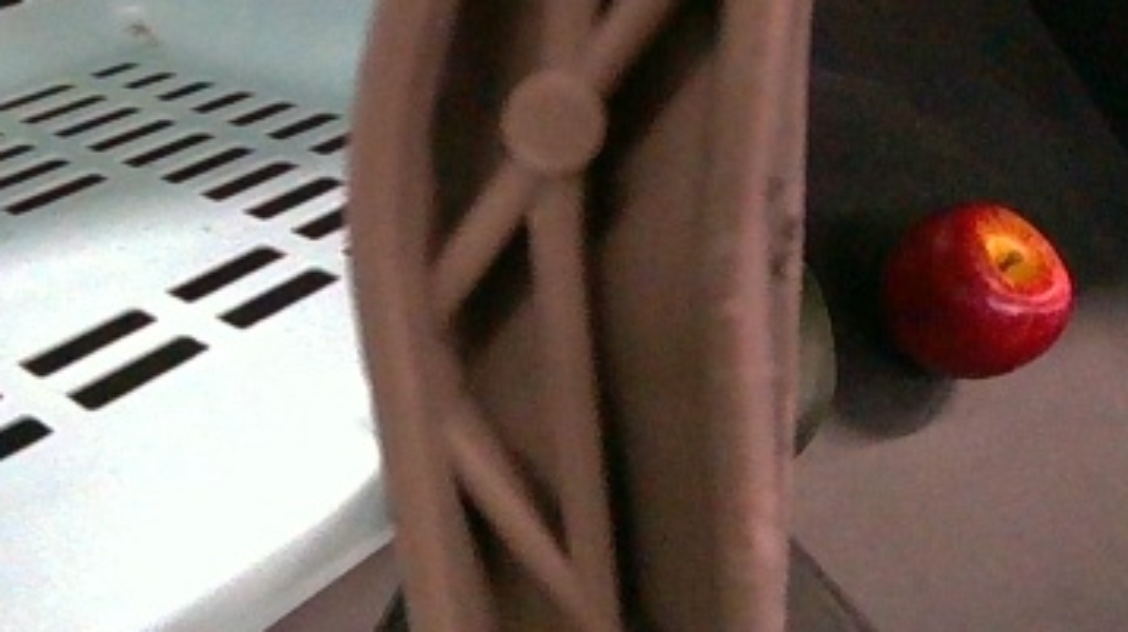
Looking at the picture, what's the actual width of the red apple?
7.6 cm
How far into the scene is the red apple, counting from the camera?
55.3 cm
